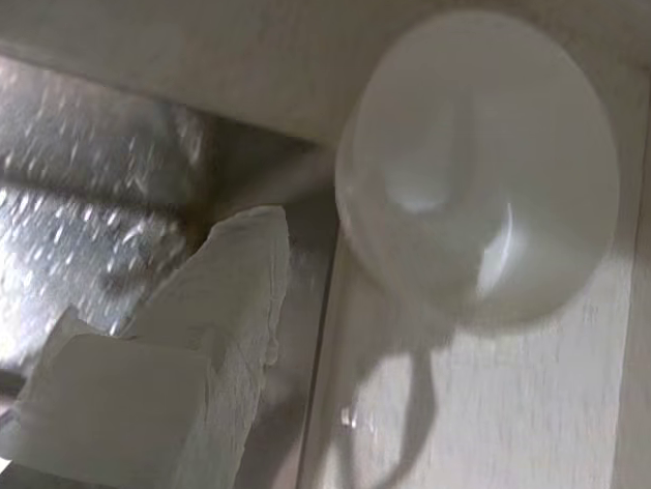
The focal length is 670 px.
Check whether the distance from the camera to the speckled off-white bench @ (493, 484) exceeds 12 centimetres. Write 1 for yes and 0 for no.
1
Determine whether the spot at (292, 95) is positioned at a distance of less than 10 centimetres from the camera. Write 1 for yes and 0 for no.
0
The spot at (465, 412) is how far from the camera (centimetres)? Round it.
29 centimetres
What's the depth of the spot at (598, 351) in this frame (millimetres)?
319 millimetres
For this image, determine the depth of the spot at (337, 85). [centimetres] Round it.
27 centimetres
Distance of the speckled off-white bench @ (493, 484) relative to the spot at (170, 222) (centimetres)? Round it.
28 centimetres
